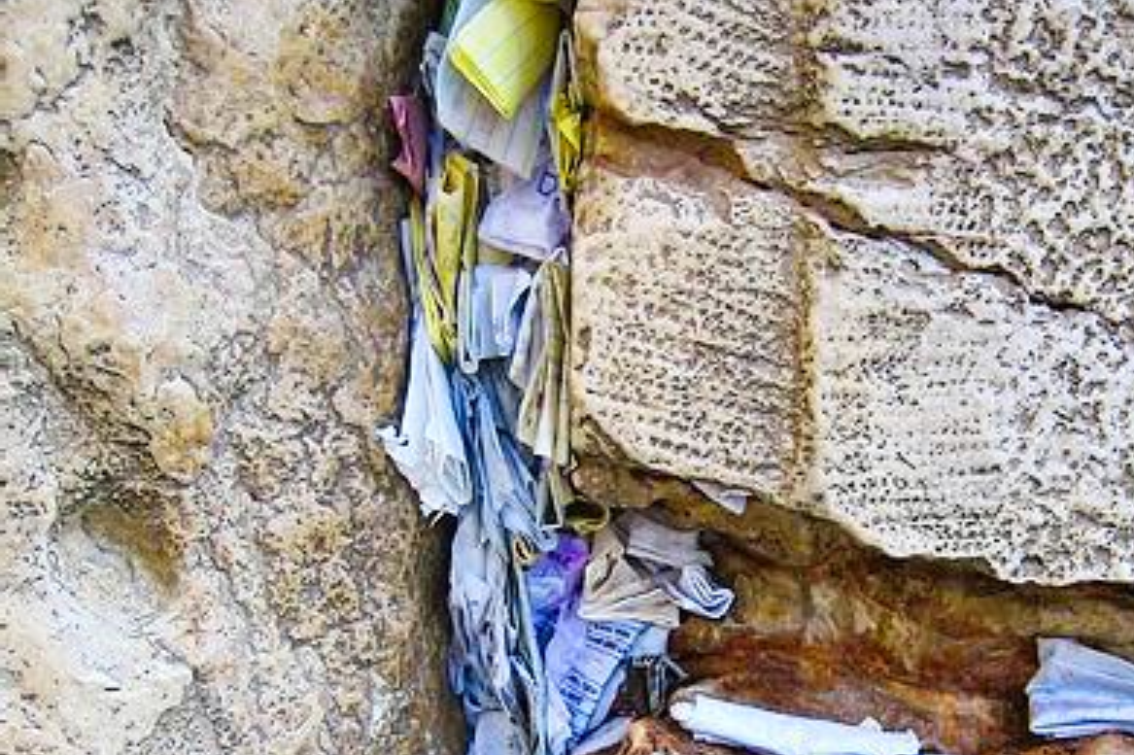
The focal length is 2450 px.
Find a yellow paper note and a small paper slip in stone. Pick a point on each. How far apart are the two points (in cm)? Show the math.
Yellow paper note: at (453, 240), depth ≈ 89.7 cm
Small paper slip in stone: at (785, 730), depth ≈ 90.5 cm
Offset across the image ≈ 21.7 cm
Depth offset = 90.5 − 89.7 = 0.8 cm
Total distance = √(offset across the image² + depth offset²) = √(21.7² + 0.8²) = 21.7 cm
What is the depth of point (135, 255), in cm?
84.8
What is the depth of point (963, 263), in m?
0.85
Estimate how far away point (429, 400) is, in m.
0.90
